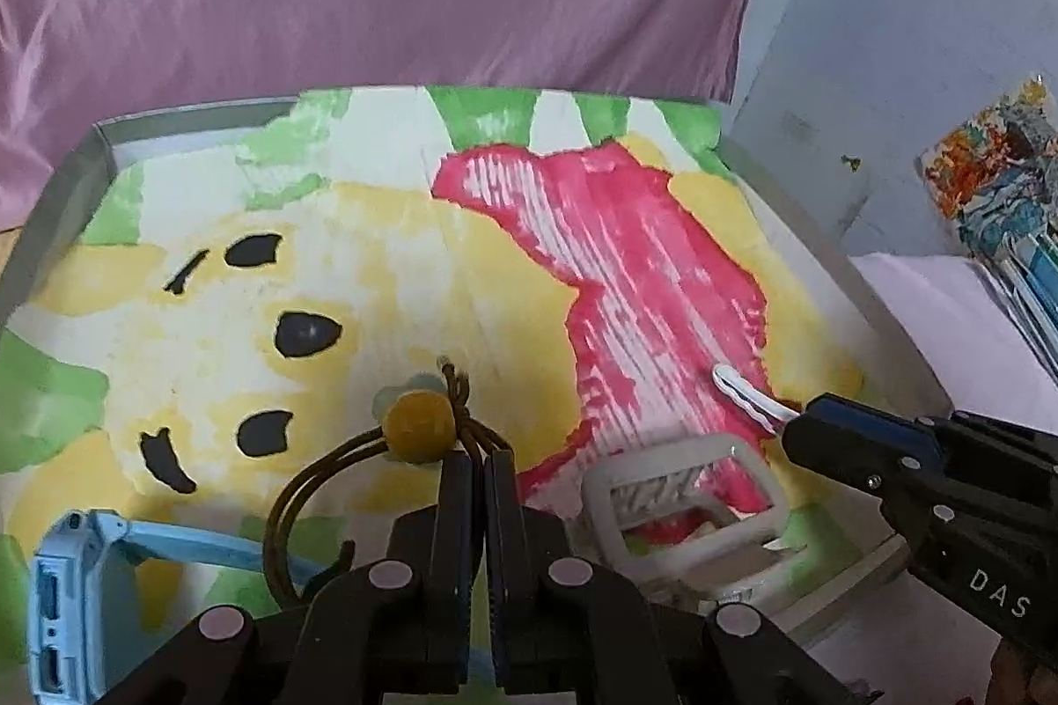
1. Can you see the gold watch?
No.
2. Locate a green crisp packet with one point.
Green crisp packet not visible.
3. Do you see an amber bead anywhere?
Yes.
